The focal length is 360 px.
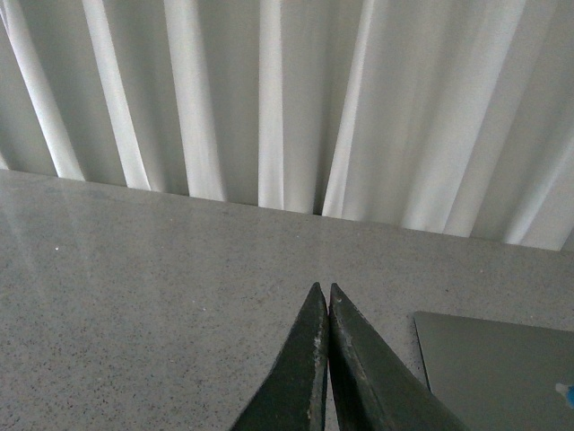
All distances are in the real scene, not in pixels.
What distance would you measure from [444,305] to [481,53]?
1.170 ft

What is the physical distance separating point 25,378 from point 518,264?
715mm

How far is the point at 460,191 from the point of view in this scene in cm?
61.7

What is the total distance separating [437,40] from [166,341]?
1.792 feet

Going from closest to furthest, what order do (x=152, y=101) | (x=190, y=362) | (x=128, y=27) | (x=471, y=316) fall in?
(x=190, y=362) < (x=471, y=316) < (x=128, y=27) < (x=152, y=101)

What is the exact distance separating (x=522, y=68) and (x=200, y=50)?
468mm

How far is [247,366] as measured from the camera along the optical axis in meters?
0.40

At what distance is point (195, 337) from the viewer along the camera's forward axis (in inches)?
16.90

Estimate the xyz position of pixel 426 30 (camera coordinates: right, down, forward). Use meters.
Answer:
(0.199, -0.270, 0.504)

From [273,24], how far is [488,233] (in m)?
0.53

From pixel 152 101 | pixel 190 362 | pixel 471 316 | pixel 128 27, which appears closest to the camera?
pixel 190 362

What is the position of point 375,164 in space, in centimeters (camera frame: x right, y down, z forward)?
(15.6, -9.9, 62.8)

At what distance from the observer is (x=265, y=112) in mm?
588

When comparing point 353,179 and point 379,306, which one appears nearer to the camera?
point 379,306

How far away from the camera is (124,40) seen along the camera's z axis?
567mm

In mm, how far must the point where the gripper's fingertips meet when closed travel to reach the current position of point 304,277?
443

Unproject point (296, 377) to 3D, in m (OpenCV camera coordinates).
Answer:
(0.002, 0.029, 0.065)

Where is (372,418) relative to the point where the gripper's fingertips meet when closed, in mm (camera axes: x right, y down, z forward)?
(6, 12, -42)

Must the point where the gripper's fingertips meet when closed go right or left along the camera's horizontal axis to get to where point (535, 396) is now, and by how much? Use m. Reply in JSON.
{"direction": "right", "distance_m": 0.263}

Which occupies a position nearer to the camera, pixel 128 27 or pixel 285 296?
pixel 285 296

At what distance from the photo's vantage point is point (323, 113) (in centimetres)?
59.8

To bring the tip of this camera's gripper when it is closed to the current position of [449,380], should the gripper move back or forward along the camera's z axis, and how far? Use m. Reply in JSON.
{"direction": "forward", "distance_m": 0.294}

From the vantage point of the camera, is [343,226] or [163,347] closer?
[163,347]

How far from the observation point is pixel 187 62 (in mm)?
562

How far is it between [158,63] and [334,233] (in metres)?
0.42

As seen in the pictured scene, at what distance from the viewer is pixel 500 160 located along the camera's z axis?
58.9cm

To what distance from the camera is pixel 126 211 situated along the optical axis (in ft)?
2.19
